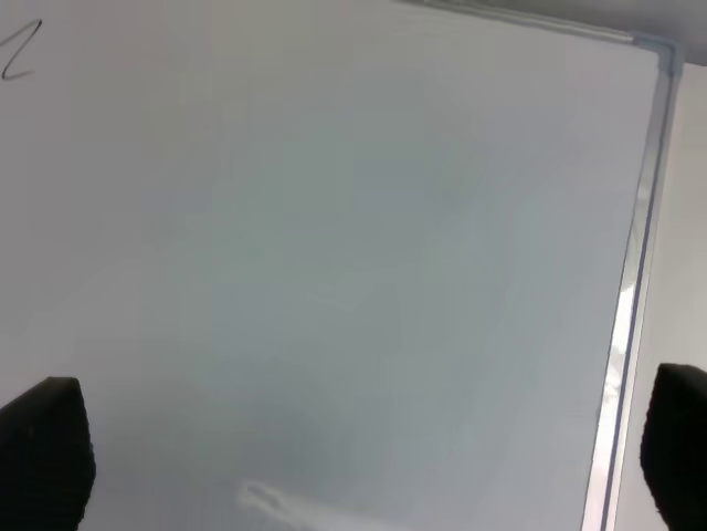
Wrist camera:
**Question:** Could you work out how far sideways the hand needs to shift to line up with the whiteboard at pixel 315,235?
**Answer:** left 2.2 cm

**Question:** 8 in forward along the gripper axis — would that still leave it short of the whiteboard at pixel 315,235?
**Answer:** yes

